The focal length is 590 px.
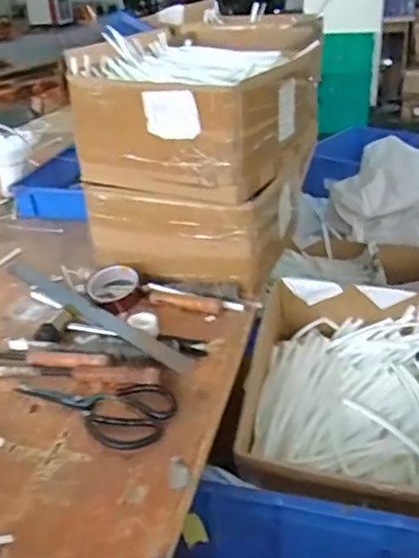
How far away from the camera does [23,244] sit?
1299 mm

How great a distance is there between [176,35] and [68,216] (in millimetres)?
651

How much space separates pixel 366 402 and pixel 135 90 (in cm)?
62.0

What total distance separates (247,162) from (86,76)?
314 mm

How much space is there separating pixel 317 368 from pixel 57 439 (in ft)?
1.493

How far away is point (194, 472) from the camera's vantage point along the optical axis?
668 millimetres

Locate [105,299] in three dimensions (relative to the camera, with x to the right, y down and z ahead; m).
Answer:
(-0.183, 0.036, 1.034)

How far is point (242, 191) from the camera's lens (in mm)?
920

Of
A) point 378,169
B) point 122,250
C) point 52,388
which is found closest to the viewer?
point 52,388

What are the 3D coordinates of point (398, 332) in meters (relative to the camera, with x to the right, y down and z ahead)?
(0.321, 0.091, 0.997)

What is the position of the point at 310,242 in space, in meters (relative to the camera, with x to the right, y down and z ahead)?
(0.335, -0.122, 1.938)

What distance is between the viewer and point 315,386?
961 mm

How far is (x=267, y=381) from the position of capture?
3.232 ft

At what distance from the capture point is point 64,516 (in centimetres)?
62.5

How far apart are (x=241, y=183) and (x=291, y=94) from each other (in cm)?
23.4

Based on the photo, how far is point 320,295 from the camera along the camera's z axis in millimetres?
997

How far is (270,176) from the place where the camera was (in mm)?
1022

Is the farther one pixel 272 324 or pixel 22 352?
pixel 272 324

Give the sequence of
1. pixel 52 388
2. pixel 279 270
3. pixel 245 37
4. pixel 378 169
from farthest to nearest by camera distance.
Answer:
pixel 378 169 → pixel 279 270 → pixel 245 37 → pixel 52 388

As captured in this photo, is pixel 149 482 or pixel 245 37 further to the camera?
pixel 245 37

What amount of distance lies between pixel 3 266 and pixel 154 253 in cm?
33.6

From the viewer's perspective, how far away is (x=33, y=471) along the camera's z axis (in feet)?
2.246

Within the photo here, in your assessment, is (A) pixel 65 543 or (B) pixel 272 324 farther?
(B) pixel 272 324
